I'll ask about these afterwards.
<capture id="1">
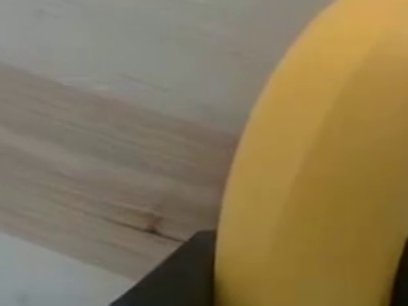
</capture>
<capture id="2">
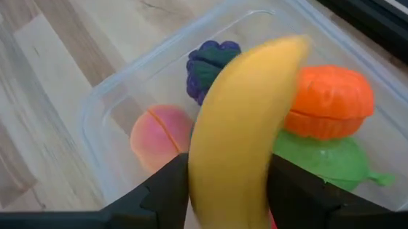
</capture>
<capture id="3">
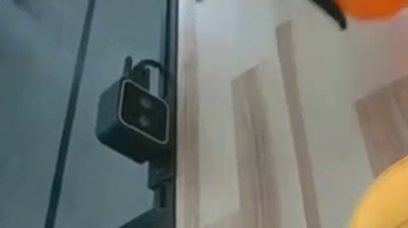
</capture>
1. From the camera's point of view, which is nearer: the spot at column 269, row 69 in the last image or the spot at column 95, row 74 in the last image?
spot at column 269, row 69 in the last image
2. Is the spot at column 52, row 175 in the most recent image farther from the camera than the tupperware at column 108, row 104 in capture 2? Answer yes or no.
Yes
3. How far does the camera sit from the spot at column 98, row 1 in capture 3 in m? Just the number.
3.106
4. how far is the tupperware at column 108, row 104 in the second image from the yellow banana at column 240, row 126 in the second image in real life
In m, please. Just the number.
0.187
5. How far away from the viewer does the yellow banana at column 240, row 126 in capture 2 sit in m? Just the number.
0.081
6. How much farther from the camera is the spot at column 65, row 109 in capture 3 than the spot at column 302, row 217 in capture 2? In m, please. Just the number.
2.580
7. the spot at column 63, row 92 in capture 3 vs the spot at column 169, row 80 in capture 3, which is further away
spot at column 63, row 92 in capture 3
